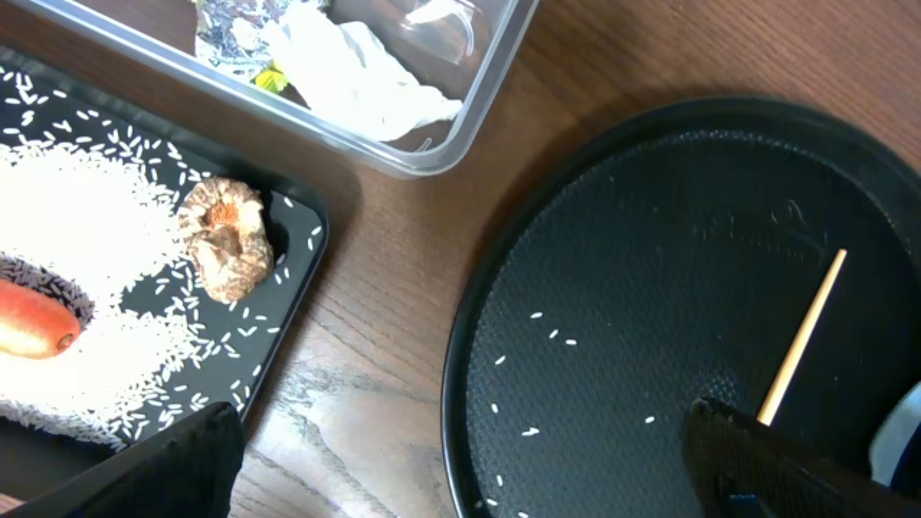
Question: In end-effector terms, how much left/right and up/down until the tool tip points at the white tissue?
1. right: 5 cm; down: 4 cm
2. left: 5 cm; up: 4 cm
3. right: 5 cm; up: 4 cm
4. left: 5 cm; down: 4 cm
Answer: 2. left: 5 cm; up: 4 cm

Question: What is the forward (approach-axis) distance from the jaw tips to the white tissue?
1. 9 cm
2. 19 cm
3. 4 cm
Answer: 2. 19 cm

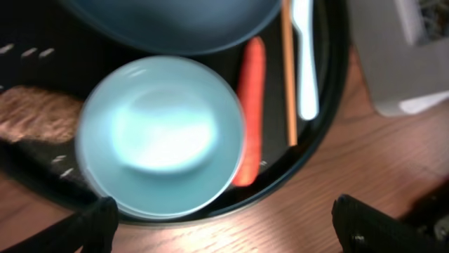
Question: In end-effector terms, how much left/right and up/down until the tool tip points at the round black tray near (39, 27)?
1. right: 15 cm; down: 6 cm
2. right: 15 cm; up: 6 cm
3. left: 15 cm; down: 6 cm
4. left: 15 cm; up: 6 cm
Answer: 4. left: 15 cm; up: 6 cm

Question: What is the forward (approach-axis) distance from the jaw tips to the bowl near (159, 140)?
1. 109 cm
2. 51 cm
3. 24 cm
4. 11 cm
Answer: 4. 11 cm

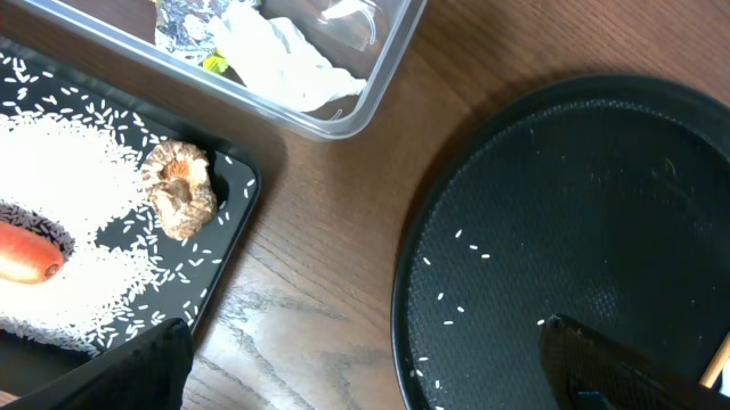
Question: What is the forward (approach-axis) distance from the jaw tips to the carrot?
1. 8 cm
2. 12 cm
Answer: 2. 12 cm

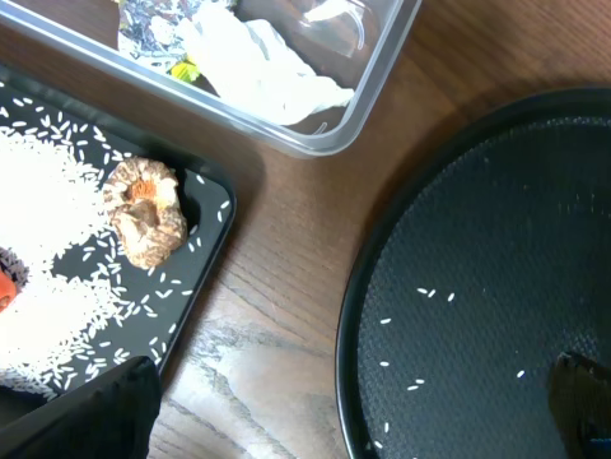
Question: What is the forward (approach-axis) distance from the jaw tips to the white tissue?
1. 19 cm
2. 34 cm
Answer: 1. 19 cm

